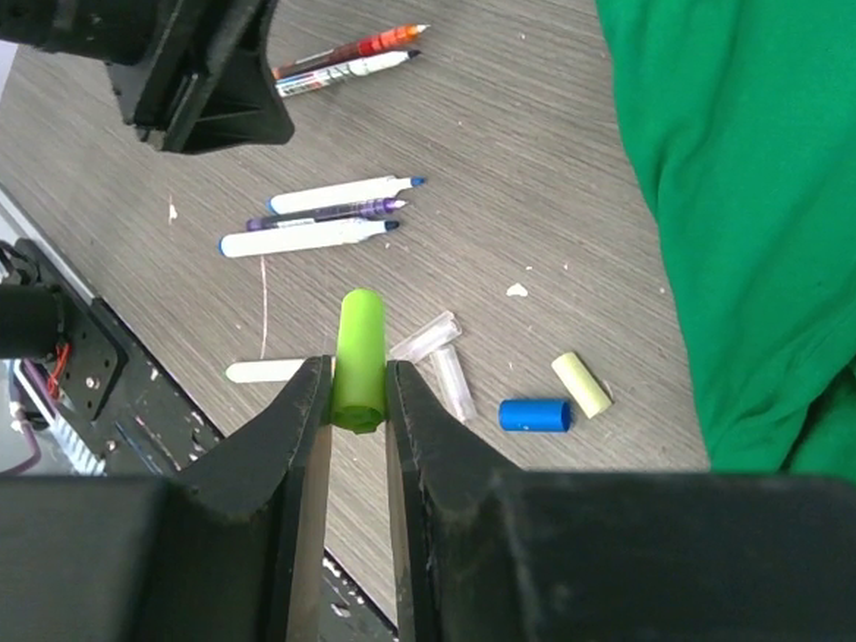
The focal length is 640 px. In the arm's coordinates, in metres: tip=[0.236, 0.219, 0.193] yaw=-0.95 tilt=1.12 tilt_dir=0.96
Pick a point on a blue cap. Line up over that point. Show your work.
Blue cap: at (525, 415)
Spot straight below the gripper: (572, 380)
Error right in the image ~ -0.022 m
Error up in the image ~ -0.016 m
Image right, in the arm's axes = (cos(yaw), sin(yaw)) = (cos(-0.95), sin(-0.95)) = (0.582, -0.813)
Image up, in the arm's axes = (-sin(yaw), cos(yaw)) = (0.813, 0.582)
Move = error right * image right + error up * image up = -0.022 * (0.582, -0.813) + (-0.016) * (0.813, 0.582) = (-0.026, 0.009) m
New position = tip + move = (0.236, 0.219) + (-0.026, 0.009) = (0.210, 0.228) m
Length of the move = sqrt((-0.026)**2 + 0.009**2) = 0.028 m
Lined up already (within 0.02 m)? 0.028 >= 0.02, so no
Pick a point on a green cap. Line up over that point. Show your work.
Green cap: at (356, 414)
Spot straight below the gripper: (572, 380)
Error right in the image ~ 0.009 m (as if seen from straight overhead; perspective puts the point's pixel left of the landing spot)
Error up in the image ~ -0.009 m
Image right, in the arm's axes = (cos(yaw), sin(yaw)) = (cos(-0.95), sin(-0.95)) = (0.582, -0.813)
Image up, in the arm's axes = (-sin(yaw), cos(yaw)) = (0.813, 0.582)
Move = error right * image right + error up * image up = 0.009 * (0.582, -0.813) + (-0.009) * (0.813, 0.582) = (-0.002, -0.013) m
New position = tip + move = (0.236, 0.219) + (-0.002, -0.013) = (0.234, 0.206) m
Length of the move = sqrt((-0.002)**2 + (-0.013)**2) = 0.013 m
Lined up already (within 0.02 m)? 0.013 < 0.02, so yes
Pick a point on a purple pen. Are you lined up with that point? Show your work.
Purple pen: at (370, 208)
Spot straight below the gripper: (572, 380)
Error right in the image ~ -0.109 m
Error up in the image ~ 0.098 m
Image right, in the arm's axes = (cos(yaw), sin(yaw)) = (cos(-0.95), sin(-0.95)) = (0.582, -0.813)
Image up, in the arm's axes = (-sin(yaw), cos(yaw)) = (0.813, 0.582)
Move = error right * image right + error up * image up = -0.109 * (0.582, -0.813) + 0.098 * (0.813, 0.582) = (0.016, 0.146) m
New position = tip + move = (0.236, 0.219) + (0.016, 0.146) = (0.252, 0.365) m
Length of the move = sqrt(0.016**2 + 0.146**2) = 0.147 m
Lined up (within 0.02 m)? 0.147 >= 0.02, so no
